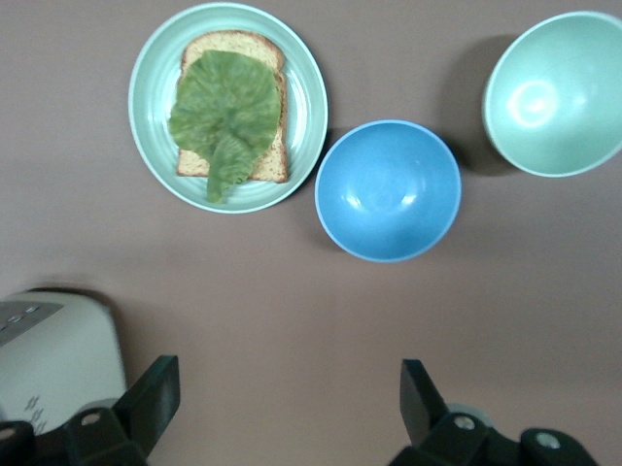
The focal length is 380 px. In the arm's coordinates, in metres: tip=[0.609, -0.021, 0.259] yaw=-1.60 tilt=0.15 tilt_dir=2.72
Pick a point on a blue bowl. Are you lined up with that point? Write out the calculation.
Blue bowl: pixel (387, 183)
Spot straight below the gripper: (318, 239)
Error right in the picture ≈ 0.073 m
Error up in the picture ≈ 0.062 m
Picture right, in the arm's axes = (cos(yaw), sin(yaw)) = (cos(-1.60), sin(-1.60)) = (-0.029, -1.000)
Picture up, in the arm's axes = (-sin(yaw), cos(yaw)) = (1.000, -0.029)
Move = error right × picture right + error up × picture up = 0.073 × (-0.029, -1.000) + 0.062 × (1.000, -0.029) = (0.060, -0.075) m
New position = tip + move = (0.609, -0.021) + (0.060, -0.075) = (0.669, -0.096) m
Distance to move = √(0.060² + (-0.075)²) = 0.096 m
Lined up (within 0.02 m)? 0.096 ≥ 0.02, so no
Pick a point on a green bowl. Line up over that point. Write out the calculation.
Green bowl: pixel (554, 87)
Spot straight below the gripper: (318, 239)
Error right in the picture ≈ 0.230 m
Error up in the picture ≈ 0.154 m
Picture right, in the arm's axes = (cos(yaw), sin(yaw)) = (cos(-1.60), sin(-1.60)) = (-0.029, -1.000)
Picture up, in the arm's axes = (-sin(yaw), cos(yaw)) = (1.000, -0.029)
Move = error right × picture right + error up × picture up = 0.230 × (-0.029, -1.000) + 0.154 × (1.000, -0.029) = (0.147, -0.234) m
New position = tip + move = (0.609, -0.021) + (0.147, -0.234) = (0.756, -0.255) m
Distance to move = √(0.147² + (-0.234)²) = 0.276 m
Lined up to begin with (within 0.02 m)? 0.276 ≥ 0.02, so no
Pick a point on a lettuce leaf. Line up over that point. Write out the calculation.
Lettuce leaf: pixel (225, 112)
Spot straight below the gripper: (318, 239)
Error right in the picture ≈ -0.087 m
Error up in the picture ≈ 0.136 m
Picture right, in the arm's axes = (cos(yaw), sin(yaw)) = (cos(-1.60), sin(-1.60)) = (-0.029, -1.000)
Picture up, in the arm's axes = (-sin(yaw), cos(yaw)) = (1.000, -0.029)
Move = error right × picture right + error up × picture up = -0.087 × (-0.029, -1.000) + 0.136 × (1.000, -0.029) = (0.139, 0.083) m
New position = tip + move = (0.609, -0.021) + (0.139, 0.083) = (0.748, 0.062) m
Distance to move = √(0.139² + 0.083²) = 0.162 m
Lined up to begin with (within 0.02 m)? 0.162 ≥ 0.02, so no
